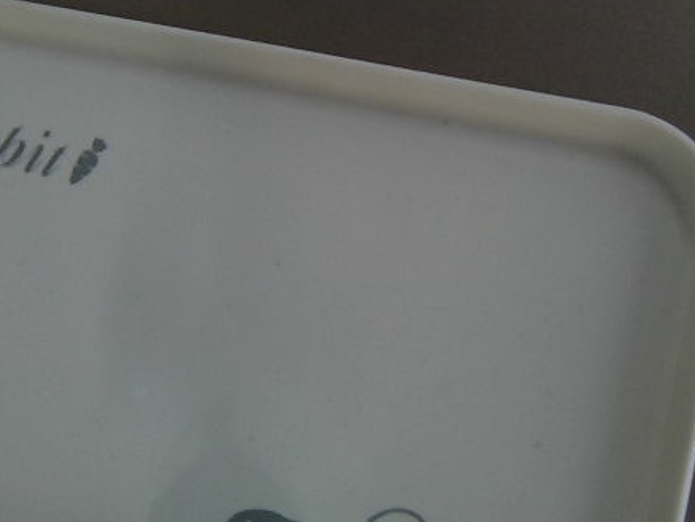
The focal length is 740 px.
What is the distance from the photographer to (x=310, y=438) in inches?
8.61

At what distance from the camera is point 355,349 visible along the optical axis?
8.65 inches

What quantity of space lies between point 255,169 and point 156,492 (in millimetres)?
102

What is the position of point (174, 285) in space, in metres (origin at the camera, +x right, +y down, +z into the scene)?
(-0.054, 0.008, 0.231)

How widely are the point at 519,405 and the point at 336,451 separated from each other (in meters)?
0.054

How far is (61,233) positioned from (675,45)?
201 mm

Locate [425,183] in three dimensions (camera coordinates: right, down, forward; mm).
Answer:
(24, -23, 223)

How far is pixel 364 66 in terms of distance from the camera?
225 millimetres

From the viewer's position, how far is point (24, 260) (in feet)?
0.790

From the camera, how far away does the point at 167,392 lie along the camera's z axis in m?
0.227

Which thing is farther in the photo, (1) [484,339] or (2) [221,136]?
(2) [221,136]

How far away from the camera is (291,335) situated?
22.3 cm

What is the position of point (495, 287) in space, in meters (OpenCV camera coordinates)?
(0.043, 0.008, 0.215)

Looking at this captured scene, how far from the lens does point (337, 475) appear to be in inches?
8.50

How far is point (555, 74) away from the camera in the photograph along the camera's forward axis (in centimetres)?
22.1

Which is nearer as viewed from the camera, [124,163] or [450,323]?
[450,323]

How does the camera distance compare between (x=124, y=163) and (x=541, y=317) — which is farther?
(x=124, y=163)

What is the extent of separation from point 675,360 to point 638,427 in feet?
0.069

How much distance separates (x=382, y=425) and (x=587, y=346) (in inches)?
2.47

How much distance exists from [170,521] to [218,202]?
0.097 meters

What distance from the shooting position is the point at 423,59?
0.229m
